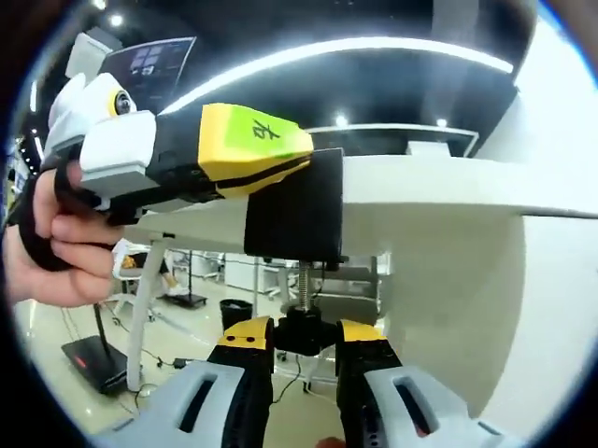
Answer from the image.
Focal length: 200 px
### Estimate the distance between the camera and pixel x=235, y=95.
The camera's distance to pixel x=235, y=95 comes out to 8 feet.

### Which is nearer in depth, pixel x=290, y=363 or pixel x=452, y=166?
Depth-wise, of pixel x=290, y=363 and pixel x=452, y=166, the nearer is pixel x=452, y=166.

### How far do you reckon pixel x=392, y=120 is from pixel x=290, y=363?
The direct distance between pixel x=392, y=120 and pixel x=290, y=363 works out to 11 feet.

### Estimate depth: pixel x=168, y=299.
Pixel x=168, y=299 is at a depth of 6 feet.

